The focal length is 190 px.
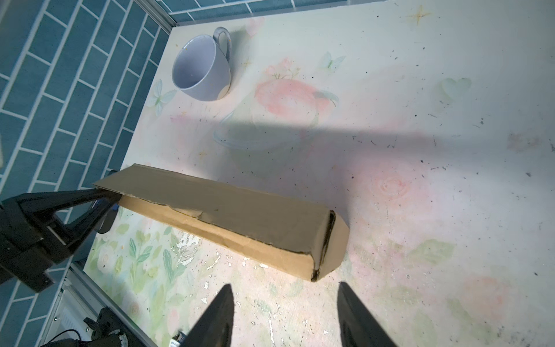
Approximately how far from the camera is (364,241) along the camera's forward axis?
11.35 inches

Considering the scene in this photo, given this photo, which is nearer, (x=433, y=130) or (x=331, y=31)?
(x=433, y=130)

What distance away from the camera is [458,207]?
25.5cm

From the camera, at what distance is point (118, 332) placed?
41.0 centimetres

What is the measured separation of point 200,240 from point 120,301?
0.262 meters

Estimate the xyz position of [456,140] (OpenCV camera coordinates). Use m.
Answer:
(0.245, -0.051, 0.271)

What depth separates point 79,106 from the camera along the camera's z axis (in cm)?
50.9

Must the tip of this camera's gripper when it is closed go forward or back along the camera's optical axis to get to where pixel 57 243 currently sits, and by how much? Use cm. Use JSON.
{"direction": "forward", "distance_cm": 9.2}

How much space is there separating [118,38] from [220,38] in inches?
13.18

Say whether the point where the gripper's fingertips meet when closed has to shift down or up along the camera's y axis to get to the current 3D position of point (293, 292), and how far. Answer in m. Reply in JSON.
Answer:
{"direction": "down", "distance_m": 0.118}

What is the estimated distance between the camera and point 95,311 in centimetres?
48.0

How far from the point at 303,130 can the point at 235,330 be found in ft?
1.146

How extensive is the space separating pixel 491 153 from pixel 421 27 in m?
0.218

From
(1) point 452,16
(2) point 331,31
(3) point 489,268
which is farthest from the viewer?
(2) point 331,31

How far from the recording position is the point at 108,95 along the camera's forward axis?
553 millimetres

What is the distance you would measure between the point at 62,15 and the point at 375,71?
70.0cm

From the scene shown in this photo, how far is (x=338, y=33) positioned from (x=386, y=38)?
8.9 centimetres

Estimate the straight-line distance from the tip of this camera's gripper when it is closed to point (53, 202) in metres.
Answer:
0.233

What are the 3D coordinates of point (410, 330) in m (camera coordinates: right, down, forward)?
(0.166, 0.180, 0.248)

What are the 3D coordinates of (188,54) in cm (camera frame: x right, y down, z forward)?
(-20.4, -25.9, 43.1)

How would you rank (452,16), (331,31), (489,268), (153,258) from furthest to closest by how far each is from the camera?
(153,258) > (331,31) > (452,16) > (489,268)

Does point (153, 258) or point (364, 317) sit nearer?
point (364, 317)

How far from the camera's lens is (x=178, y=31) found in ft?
1.965

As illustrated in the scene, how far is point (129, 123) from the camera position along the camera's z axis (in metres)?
0.614

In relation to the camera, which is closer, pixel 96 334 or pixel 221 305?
pixel 221 305

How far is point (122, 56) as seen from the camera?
0.563 metres

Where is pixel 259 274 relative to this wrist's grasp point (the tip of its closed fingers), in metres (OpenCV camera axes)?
(-0.037, 0.104, 0.243)
